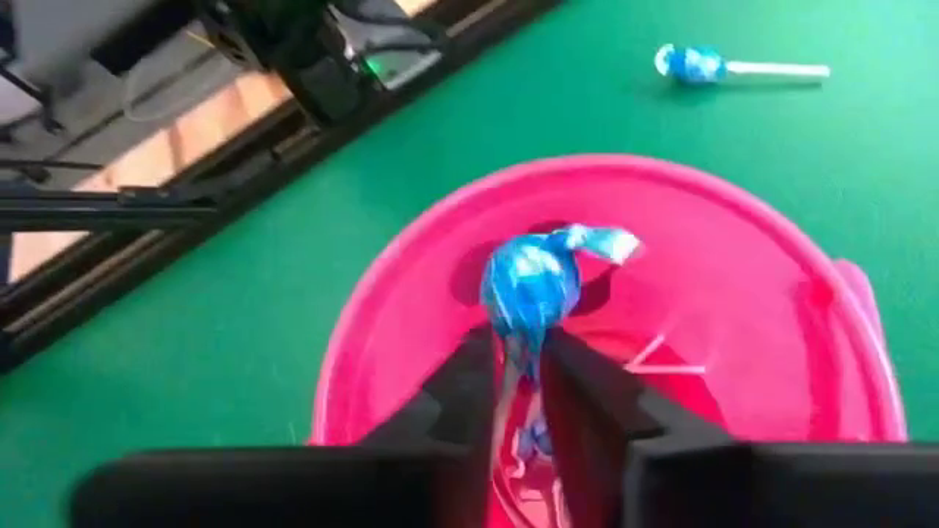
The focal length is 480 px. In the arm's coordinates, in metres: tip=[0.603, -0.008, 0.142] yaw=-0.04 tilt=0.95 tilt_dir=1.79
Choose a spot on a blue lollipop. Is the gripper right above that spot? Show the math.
Blue lollipop: pixel (531, 283)
Spot straight below the gripper: (600, 449)
Offset right in the image ~ 0.002 m
Offset up in the image ~ 0.018 m
Image right, in the arm's axes = (cos(yaw), sin(yaw)) = (cos(-0.04), sin(-0.04)) = (0.999, -0.040)
Image up, in the arm's axes = (-sin(yaw), cos(yaw)) = (0.040, 0.999)
Move = offset right * image right + offset up * image up = 0.002 * (0.999, -0.040) + 0.018 * (0.040, 0.999) = (0.003, 0.018) m
New position = tip + move = (0.603, -0.008) + (0.003, 0.018) = (0.606, 0.010) m
Distance to move = sqrt(0.003**2 + 0.018**2) = 0.018 m
Lined up (within 0.02 m)? 0.018 < 0.02, so yes
